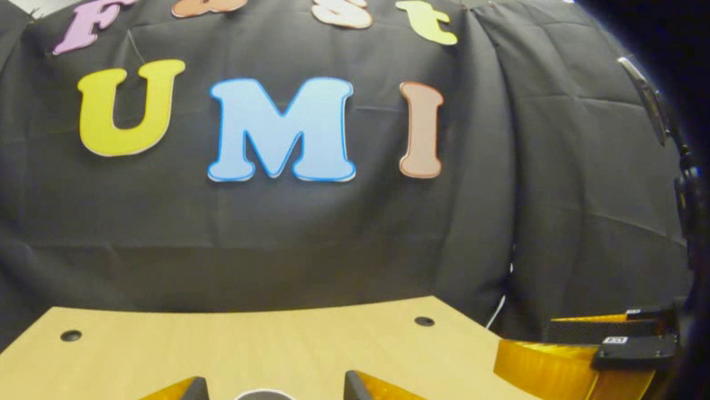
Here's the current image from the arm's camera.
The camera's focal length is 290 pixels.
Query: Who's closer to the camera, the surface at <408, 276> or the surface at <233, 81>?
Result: the surface at <233, 81>
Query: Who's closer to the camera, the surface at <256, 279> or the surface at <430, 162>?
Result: the surface at <256, 279>
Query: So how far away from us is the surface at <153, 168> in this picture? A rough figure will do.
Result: 548 millimeters
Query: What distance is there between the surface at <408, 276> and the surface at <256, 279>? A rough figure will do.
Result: 422 millimeters
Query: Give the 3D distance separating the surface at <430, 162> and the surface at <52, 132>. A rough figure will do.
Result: 1029 millimeters
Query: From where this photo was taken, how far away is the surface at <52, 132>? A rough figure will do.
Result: 418 millimeters
